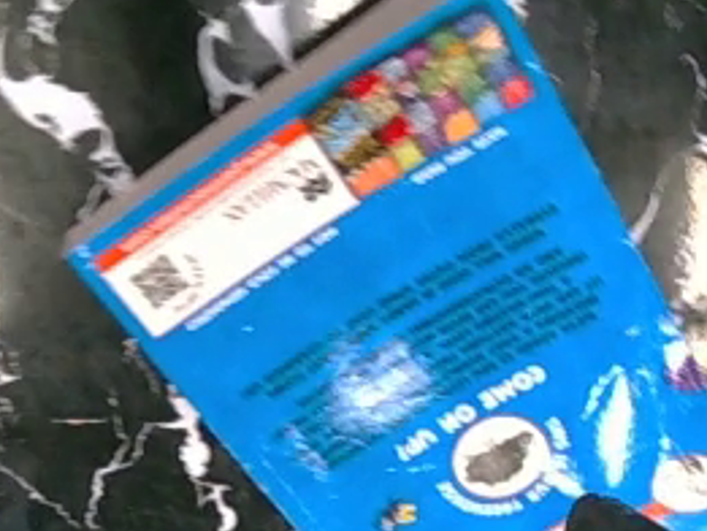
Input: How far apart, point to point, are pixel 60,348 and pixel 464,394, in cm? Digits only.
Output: 12.0
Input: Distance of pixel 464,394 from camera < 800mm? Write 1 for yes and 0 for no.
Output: 1
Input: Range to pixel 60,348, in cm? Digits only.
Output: 30.9
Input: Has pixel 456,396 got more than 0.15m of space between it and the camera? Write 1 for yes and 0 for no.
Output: 1
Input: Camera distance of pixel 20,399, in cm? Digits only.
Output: 31.2
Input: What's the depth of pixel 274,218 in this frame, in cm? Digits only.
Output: 28.4
